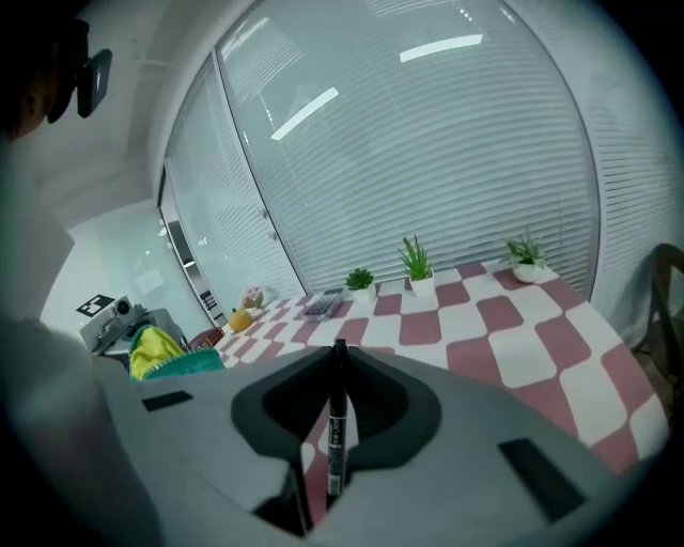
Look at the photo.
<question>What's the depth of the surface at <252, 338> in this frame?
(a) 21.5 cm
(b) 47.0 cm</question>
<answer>(b) 47.0 cm</answer>
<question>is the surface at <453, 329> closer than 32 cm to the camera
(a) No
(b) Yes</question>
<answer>(b) Yes</answer>
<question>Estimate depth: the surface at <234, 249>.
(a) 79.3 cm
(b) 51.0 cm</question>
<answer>(a) 79.3 cm</answer>
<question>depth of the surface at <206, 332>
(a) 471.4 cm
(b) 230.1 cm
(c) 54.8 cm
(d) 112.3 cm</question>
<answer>(c) 54.8 cm</answer>
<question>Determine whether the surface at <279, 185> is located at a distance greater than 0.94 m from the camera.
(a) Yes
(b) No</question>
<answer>(b) No</answer>
